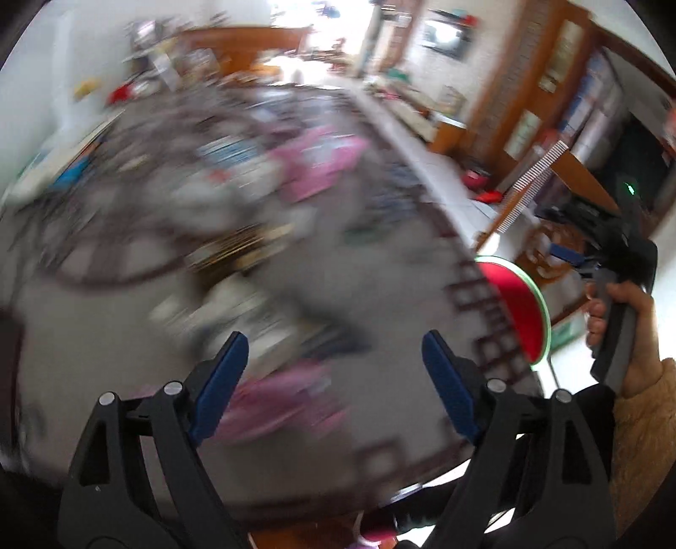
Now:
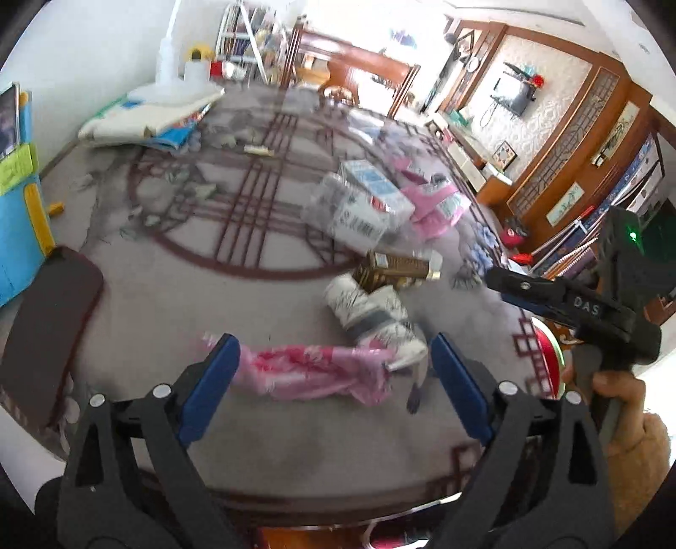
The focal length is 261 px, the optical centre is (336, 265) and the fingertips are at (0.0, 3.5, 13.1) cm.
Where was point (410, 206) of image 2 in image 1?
[272, 167]
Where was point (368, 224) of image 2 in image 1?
[201, 203]
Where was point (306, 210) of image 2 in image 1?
[161, 208]
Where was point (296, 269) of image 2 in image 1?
[147, 270]
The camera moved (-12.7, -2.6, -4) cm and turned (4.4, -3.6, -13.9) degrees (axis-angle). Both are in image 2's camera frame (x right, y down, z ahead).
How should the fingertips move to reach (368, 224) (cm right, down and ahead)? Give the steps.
In image 1: (201, 203)
Lens distortion: too large to triangulate
Depth: about 26.3 cm
Right of the camera = (x - centre x) * depth / focal length = (368 - 336) * 26.3 / 261 = 3.2 cm
Down from the camera = (y - centre y) * depth / focal length = (224 - 265) * 26.3 / 261 = -4.1 cm
From the fingertips = (right, down, depth) - fingertips = (3.2, -4.1, 26.3) - (0.0, 3.5, 13.1) = (3.2, -7.6, 13.2) cm
Between the fingers? no
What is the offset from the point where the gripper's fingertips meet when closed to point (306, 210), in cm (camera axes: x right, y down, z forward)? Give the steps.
In image 1: (161, 208)
Lens distortion: too large to triangulate
Depth: about 26.7 cm
Right of the camera: about -3.2 cm
Down from the camera: about -5.7 cm
From the fingertips = (right, down, depth) - fingertips = (-3.2, -5.7, 26.7) - (0.0, 3.5, 13.1) = (-3.2, -9.2, 13.6) cm
Between the fingers? no
